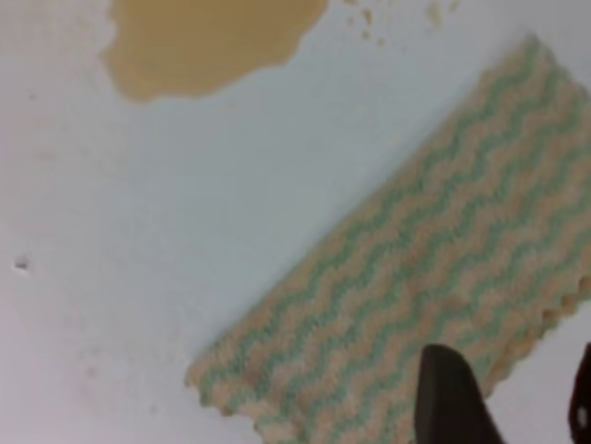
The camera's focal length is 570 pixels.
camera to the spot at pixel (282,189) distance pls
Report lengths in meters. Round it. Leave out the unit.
0.24
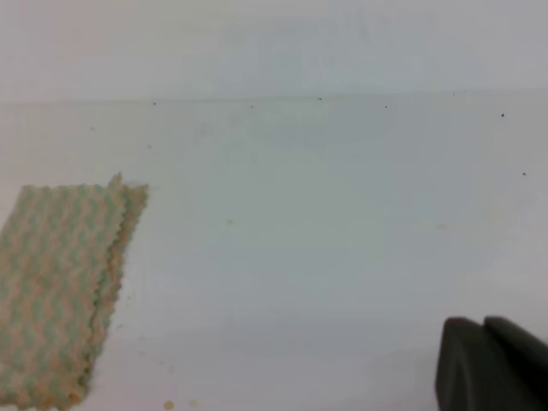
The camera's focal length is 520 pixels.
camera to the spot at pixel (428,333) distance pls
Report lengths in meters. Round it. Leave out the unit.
0.30
